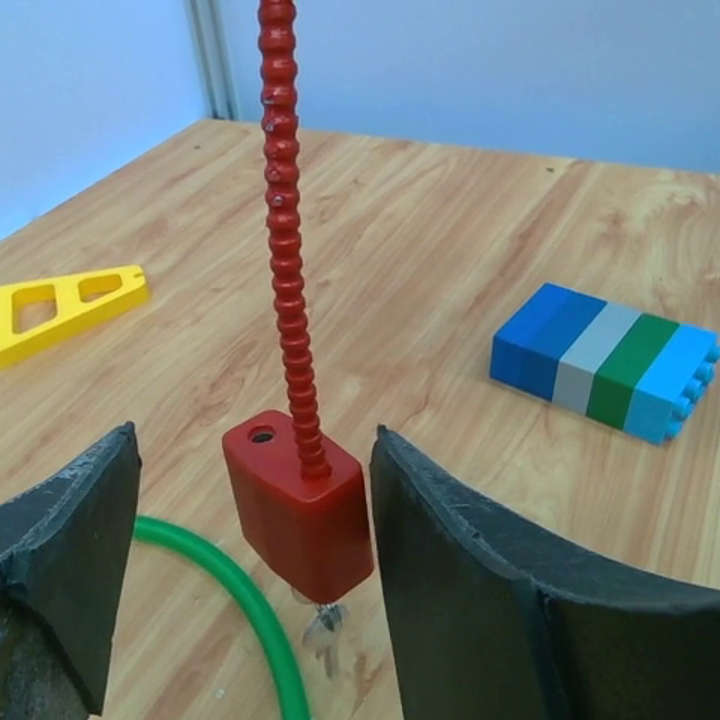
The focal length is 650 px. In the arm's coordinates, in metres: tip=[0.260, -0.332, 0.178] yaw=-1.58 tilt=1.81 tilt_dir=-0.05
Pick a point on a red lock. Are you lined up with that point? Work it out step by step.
Red lock: pixel (302, 513)
Where the gripper would land, going straight down: (257, 441)
Offset right in the image ≈ 0.010 m
Offset up in the image ≈ -0.026 m
Image right, in the arm's axes = (cos(yaw), sin(yaw)) = (cos(-1.58), sin(-1.58)) = (-0.009, -1.000)
Image up, in the arm's axes = (-sin(yaw), cos(yaw)) = (1.000, -0.009)
Move = offset right · image right + offset up · image up = 0.010 · (-0.009, -1.000) + (-0.026) · (1.000, -0.009) = (-0.026, -0.010) m
Goal = tip + move = (0.260, -0.332) + (-0.026, -0.010) = (0.234, -0.342) m
Length of the move = √((-0.026)² + (-0.010)²) = 0.028 m
Lined up (within 0.02 m)? 0.028 ≥ 0.02, so no
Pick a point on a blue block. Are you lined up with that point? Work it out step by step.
Blue block: pixel (528, 321)
Where the gripper would land, going straight down: (257, 441)
Offset right in the image ≈ 0.133 m
Offset up in the image ≈ 0.203 m
Image right, in the arm's axes = (cos(yaw), sin(yaw)) = (cos(-1.58), sin(-1.58)) = (-0.009, -1.000)
Image up, in the arm's axes = (-sin(yaw), cos(yaw)) = (1.000, -0.009)
Move = offset right · image right + offset up · image up = 0.133 · (-0.009, -1.000) + 0.203 · (1.000, -0.009) = (0.202, -0.135) m
Goal = tip + move = (0.260, -0.332) + (0.202, -0.135) = (0.462, -0.467) m
Length of the move = √(0.202² + (-0.135)²) = 0.243 m
Lined up (within 0.02 m)? 0.243 ≥ 0.02, so no
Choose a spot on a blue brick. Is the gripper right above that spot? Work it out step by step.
Blue brick: pixel (581, 306)
Where the gripper would land, going straight down: (257, 441)
Offset right in the image ≈ 0.165 m
Offset up in the image ≈ 0.211 m
Image right, in the arm's axes = (cos(yaw), sin(yaw)) = (cos(-1.58), sin(-1.58)) = (-0.009, -1.000)
Image up, in the arm's axes = (-sin(yaw), cos(yaw)) = (1.000, -0.009)
Move = offset right · image right + offset up · image up = 0.165 · (-0.009, -1.000) + 0.211 · (1.000, -0.009) = (0.210, -0.167) m
Goal = tip + move = (0.260, -0.332) + (0.210, -0.167) = (0.470, -0.499) m
Length of the move = √(0.210² + (-0.167)²) = 0.268 m
Lined up (within 0.02 m)? 0.268 ≥ 0.02, so no
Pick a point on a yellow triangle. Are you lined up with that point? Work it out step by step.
Yellow triangle: pixel (81, 314)
Where the gripper would land, going straight down: (257, 441)
Offset right in the image ≈ -0.159 m
Offset up in the image ≈ 0.296 m
Image right, in the arm's axes = (cos(yaw), sin(yaw)) = (cos(-1.58), sin(-1.58)) = (-0.009, -1.000)
Image up, in the arm's axes = (-sin(yaw), cos(yaw)) = (1.000, -0.009)
Move = offset right · image right + offset up · image up = -0.159 · (-0.009, -1.000) + 0.296 · (1.000, -0.009) = (0.297, 0.156) m
Goal = tip + move = (0.260, -0.332) + (0.297, 0.156) = (0.557, -0.176) m
Length of the move = √(0.297² + 0.156²) = 0.335 m
Lined up (within 0.02 m)? 0.335 ≥ 0.02, so no
